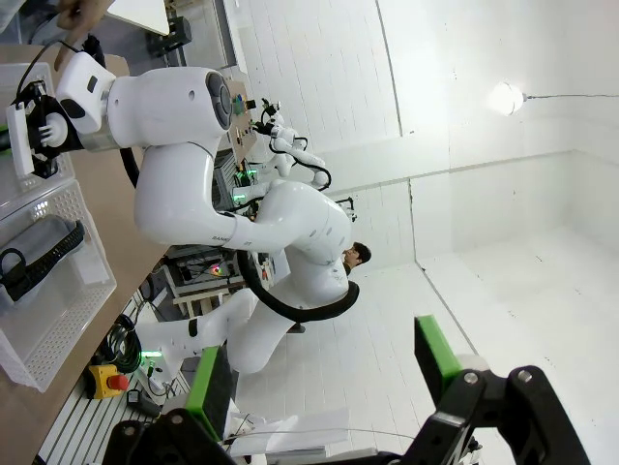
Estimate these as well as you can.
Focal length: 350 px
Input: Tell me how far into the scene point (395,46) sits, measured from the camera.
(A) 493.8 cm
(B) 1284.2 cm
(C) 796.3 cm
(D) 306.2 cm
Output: D
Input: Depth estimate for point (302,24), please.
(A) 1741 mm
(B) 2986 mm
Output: B
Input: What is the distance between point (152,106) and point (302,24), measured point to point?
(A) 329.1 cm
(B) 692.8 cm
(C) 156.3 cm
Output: A
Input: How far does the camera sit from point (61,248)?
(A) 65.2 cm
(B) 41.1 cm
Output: B
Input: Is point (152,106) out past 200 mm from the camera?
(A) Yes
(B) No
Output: A
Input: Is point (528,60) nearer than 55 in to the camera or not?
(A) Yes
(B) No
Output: B
